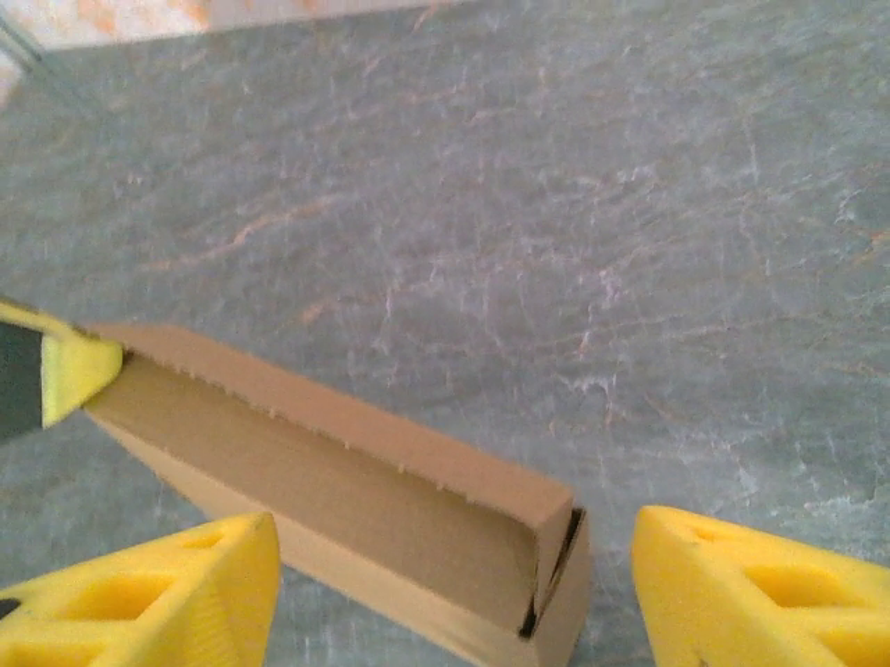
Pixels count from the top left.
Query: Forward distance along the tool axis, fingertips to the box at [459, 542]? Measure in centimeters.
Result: About 4.9 centimeters, forward only.
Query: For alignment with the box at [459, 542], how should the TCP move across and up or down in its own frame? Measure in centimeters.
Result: You'd move 0.2 centimeters to the right and 5.5 centimeters down.
